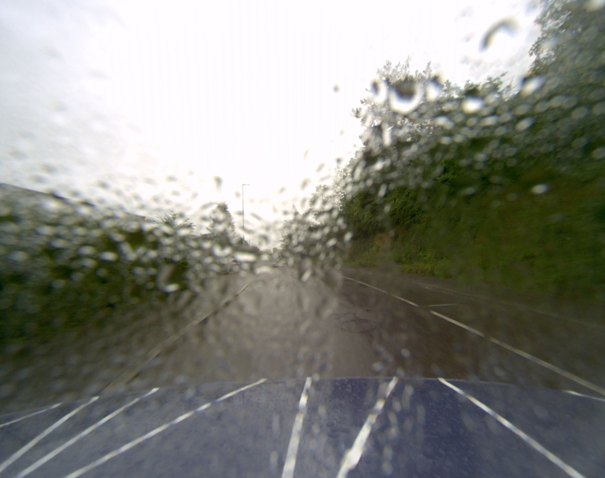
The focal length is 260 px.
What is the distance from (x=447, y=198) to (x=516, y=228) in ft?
14.0

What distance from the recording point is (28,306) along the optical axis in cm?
401

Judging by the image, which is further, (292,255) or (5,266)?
(292,255)

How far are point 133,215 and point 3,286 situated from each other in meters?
18.7

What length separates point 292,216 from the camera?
59.4 m

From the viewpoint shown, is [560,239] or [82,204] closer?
[560,239]

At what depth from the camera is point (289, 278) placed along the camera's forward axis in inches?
607

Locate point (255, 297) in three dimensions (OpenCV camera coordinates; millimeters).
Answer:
(-1678, 2137, 9241)

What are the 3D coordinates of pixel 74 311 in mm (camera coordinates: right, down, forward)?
(-4295, 1368, 4947)

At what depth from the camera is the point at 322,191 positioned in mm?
52745

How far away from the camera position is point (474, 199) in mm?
11223

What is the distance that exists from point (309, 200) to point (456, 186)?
38.7 meters

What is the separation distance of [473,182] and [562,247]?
17.8 feet

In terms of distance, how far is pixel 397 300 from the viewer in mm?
7944

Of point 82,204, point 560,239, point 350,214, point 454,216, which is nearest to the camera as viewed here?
point 560,239

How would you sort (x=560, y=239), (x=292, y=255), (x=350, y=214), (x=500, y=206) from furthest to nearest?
(x=292, y=255)
(x=350, y=214)
(x=500, y=206)
(x=560, y=239)

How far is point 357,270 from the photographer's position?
1984 centimetres

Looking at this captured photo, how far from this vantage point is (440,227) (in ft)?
41.4

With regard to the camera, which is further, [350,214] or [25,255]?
[350,214]

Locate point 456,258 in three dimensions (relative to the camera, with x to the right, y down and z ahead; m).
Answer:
(6.73, 0.86, 10.93)

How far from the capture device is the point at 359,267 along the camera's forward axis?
22449mm

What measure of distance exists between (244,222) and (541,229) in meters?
20.8

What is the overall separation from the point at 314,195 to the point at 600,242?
4826cm
